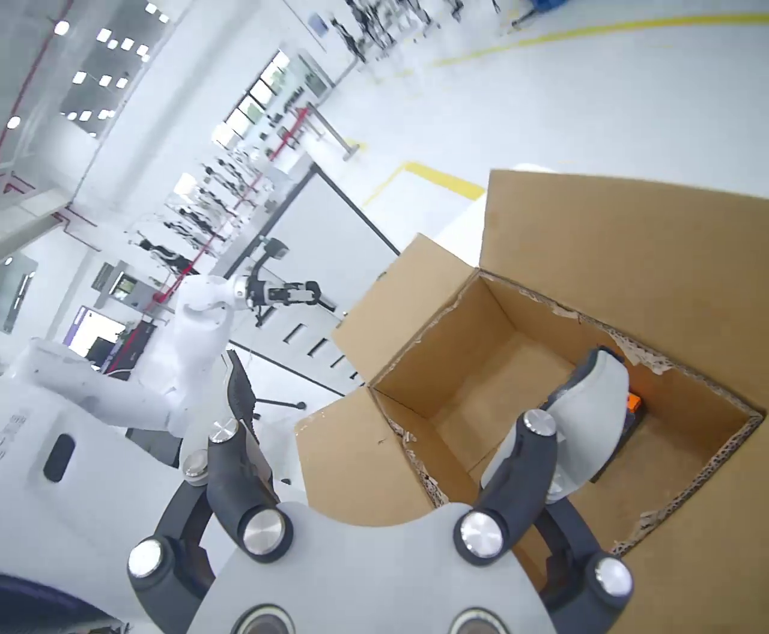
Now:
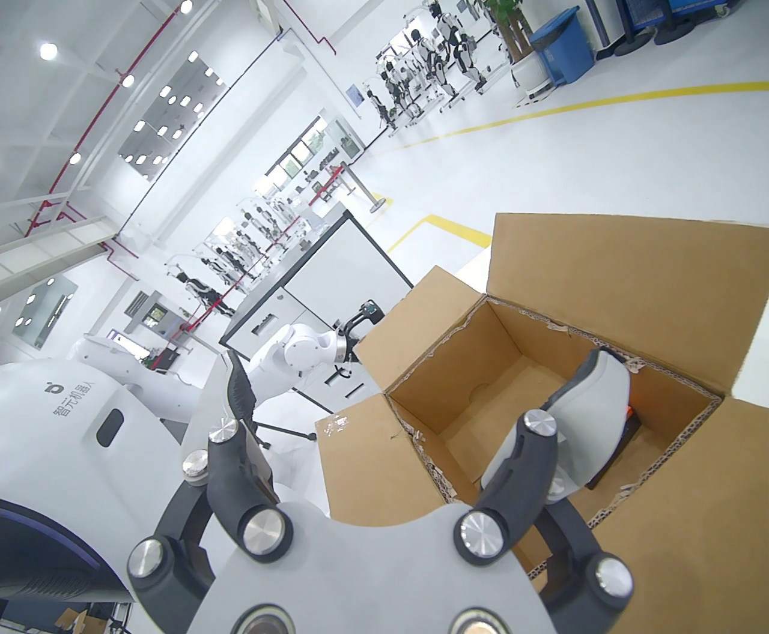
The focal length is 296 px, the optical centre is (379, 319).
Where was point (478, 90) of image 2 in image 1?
[455, 16]
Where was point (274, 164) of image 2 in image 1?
[233, 108]
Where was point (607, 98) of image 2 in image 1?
[598, 25]
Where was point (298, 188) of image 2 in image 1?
[262, 135]
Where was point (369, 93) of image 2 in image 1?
[333, 22]
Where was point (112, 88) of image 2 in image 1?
[44, 38]
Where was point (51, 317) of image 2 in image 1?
[16, 299]
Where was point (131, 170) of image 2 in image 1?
[77, 129]
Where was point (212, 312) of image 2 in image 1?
[183, 280]
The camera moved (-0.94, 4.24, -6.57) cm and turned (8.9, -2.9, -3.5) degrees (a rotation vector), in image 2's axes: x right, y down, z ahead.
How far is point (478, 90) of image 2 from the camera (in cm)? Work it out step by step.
Same point in image 1: (455, 16)
Lens distortion: too large to triangulate
Depth ≈ 395.0 cm
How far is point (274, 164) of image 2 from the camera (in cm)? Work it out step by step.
Same point in image 1: (233, 108)
Lens distortion: too large to triangulate
Depth ≈ 506.4 cm
